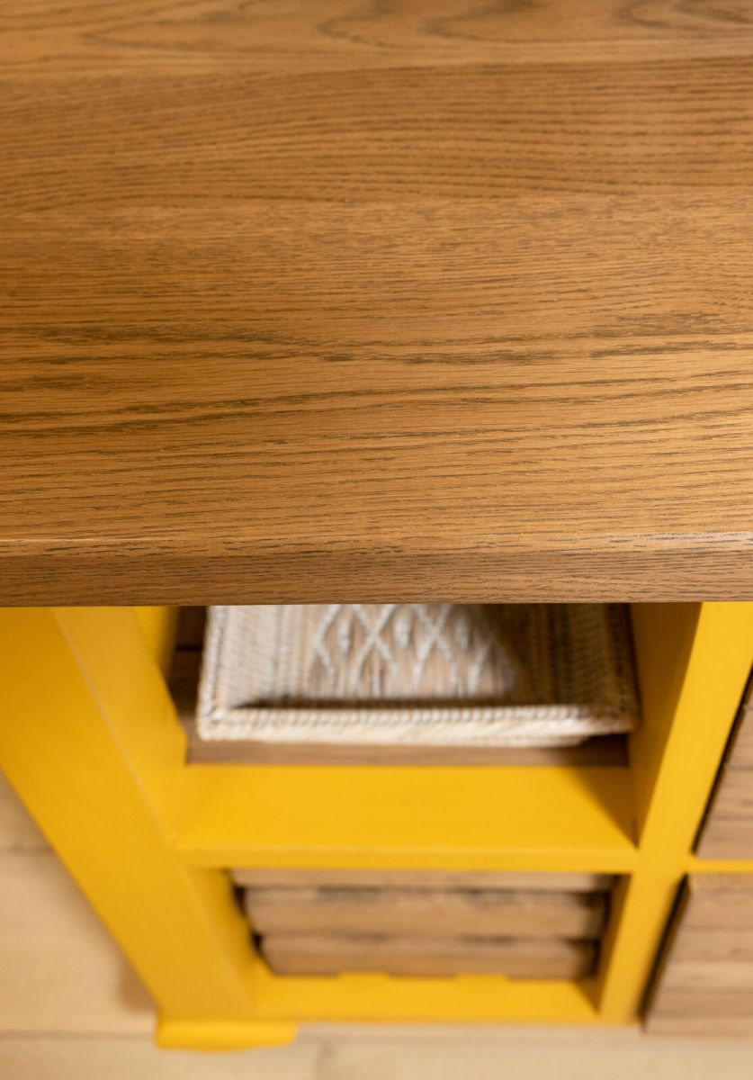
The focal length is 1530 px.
Give me a length estimate for the yellow shelf at (407, 816).
A) 32.7 cm
B) 15.6 cm
C) 22.6 cm
D) 47.3 cm
A
Whats the length of the yellow painted foot at (222, 1033)
A) 12.8 cm
B) 6.5 cm
A
Which sits closer to the camera, the yellow painted foot at (222, 1033) or the yellow shelf at (407, 816), in this frame?
A) the yellow shelf
B) the yellow painted foot
A
Checking: how far is the yellow painted foot at (222, 1033) from the woven wicker basket at (417, 675)?
A) 21.4 cm
B) 44.6 cm
B
